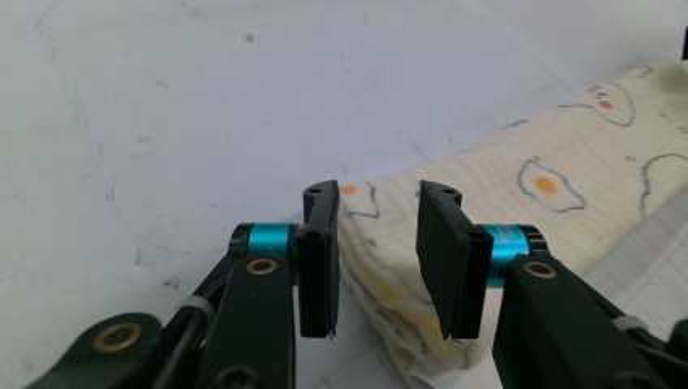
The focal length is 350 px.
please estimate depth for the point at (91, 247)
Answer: approx. 12.3 cm
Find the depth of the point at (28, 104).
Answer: approx. 14.8 cm
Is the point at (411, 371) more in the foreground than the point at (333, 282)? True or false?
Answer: false
